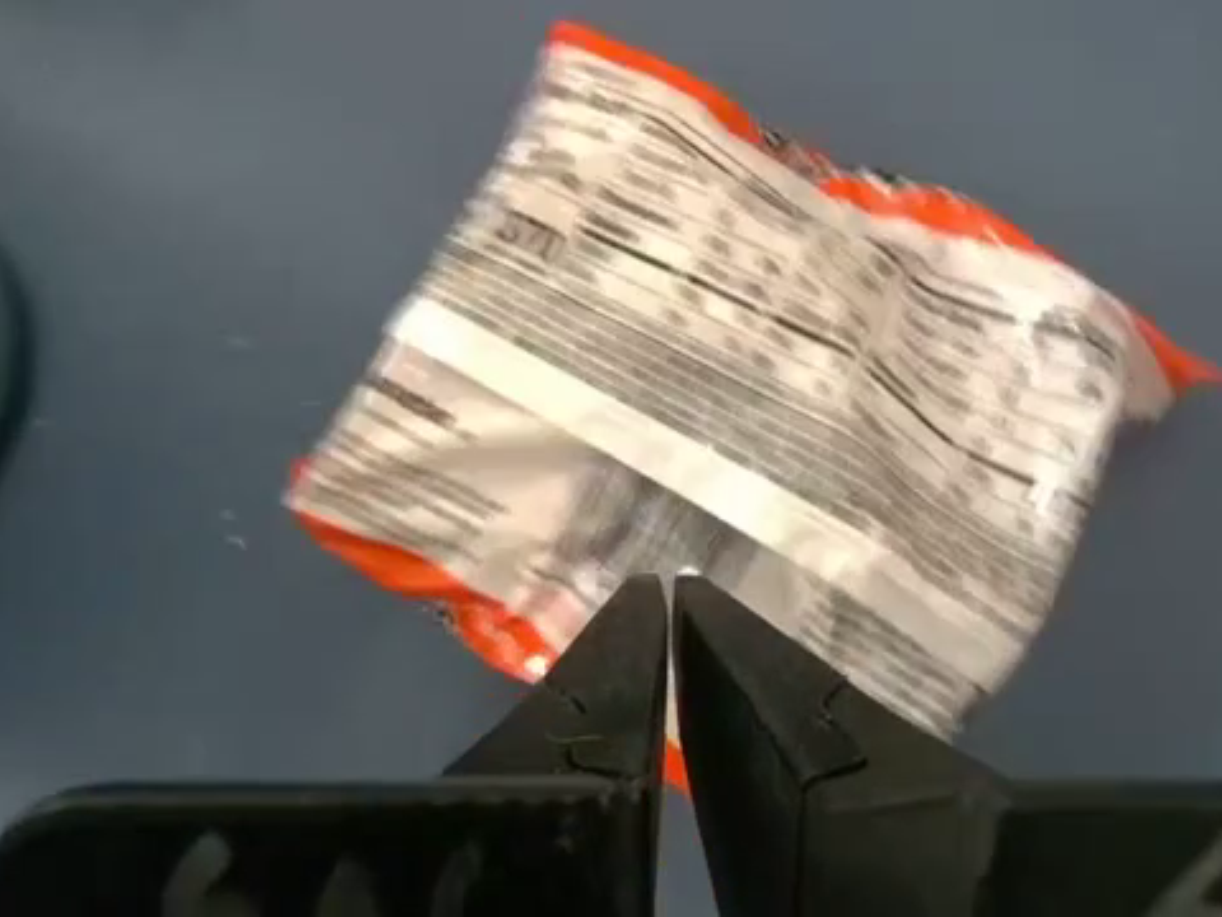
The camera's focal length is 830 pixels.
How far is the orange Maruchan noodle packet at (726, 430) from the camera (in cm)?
13.0
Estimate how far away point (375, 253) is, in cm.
18.4
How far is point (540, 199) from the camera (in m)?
0.136
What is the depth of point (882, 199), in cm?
13.3
